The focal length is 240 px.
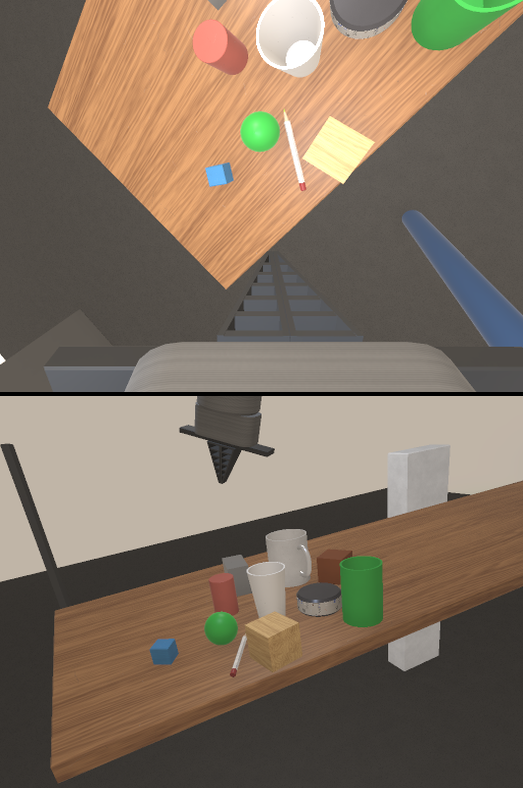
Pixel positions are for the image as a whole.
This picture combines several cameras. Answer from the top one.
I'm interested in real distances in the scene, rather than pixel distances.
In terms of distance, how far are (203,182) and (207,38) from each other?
0.221 metres

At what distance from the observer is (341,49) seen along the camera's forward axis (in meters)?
0.320

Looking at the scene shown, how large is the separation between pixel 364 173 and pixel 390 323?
835 millimetres

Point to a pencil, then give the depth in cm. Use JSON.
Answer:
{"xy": [293, 152], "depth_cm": 36.3}

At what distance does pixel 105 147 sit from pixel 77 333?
2.402 m

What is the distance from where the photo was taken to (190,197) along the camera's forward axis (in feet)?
1.461

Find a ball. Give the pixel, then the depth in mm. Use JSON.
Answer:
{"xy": [260, 131], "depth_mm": 321}

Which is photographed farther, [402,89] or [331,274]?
[331,274]

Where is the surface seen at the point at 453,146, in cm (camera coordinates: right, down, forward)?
(82.7, -21.7, 109.8)

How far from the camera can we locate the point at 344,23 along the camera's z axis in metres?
0.284

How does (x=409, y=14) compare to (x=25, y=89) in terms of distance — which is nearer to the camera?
(x=409, y=14)

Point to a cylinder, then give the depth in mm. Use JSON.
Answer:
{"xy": [220, 48], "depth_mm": 290}

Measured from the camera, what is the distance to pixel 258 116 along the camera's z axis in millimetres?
325

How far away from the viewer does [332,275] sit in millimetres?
1410

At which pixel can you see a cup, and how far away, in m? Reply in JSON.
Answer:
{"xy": [291, 34], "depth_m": 0.305}

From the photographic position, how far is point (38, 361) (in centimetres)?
179.4

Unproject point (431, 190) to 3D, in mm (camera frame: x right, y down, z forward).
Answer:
(777, -27, 1165)

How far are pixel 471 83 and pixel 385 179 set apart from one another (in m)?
0.486

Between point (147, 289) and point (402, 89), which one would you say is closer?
point (402, 89)

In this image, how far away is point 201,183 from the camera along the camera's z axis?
1.412ft

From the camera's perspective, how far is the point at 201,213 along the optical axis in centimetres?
44.7

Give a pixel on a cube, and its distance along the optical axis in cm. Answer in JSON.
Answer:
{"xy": [338, 149], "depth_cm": 29.7}
